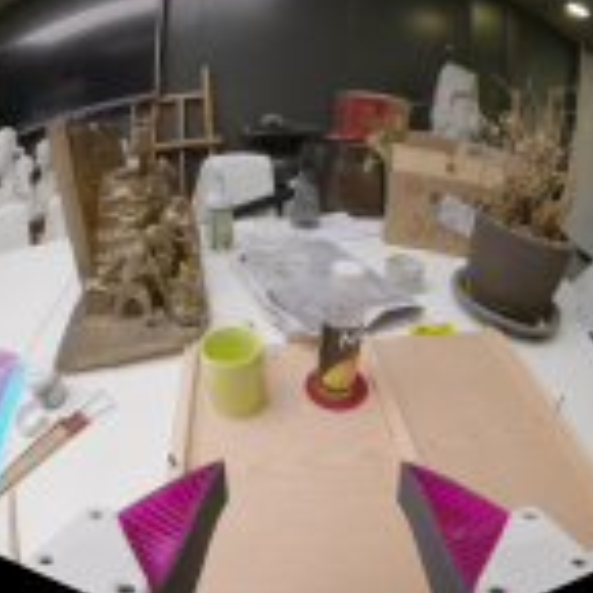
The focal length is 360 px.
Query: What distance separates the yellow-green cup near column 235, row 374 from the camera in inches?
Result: 15.8 inches or so.
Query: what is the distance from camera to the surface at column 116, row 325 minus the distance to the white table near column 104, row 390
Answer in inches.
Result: 3.5 inches.
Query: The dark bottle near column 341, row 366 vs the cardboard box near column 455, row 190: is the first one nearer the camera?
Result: yes
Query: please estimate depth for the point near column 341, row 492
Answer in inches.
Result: 13.9 inches, roughly.
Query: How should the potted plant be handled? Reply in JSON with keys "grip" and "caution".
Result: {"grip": "hold the pot, not the stems", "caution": "the dry stems look brittle, so move it slowly and keep it upright"}
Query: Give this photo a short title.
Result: Gripper Over a Cluttered Studio Table
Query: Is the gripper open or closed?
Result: The gripper is open.
